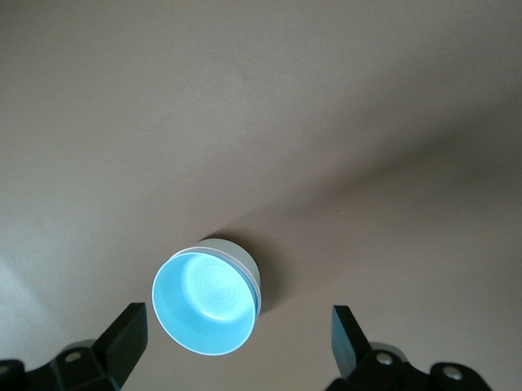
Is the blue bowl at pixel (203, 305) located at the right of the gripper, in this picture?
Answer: nope
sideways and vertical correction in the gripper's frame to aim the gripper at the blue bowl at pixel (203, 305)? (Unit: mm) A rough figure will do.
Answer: 59 millimeters to the left, 95 millimeters down
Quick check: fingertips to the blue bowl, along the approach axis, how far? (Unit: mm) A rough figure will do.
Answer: 205 millimeters
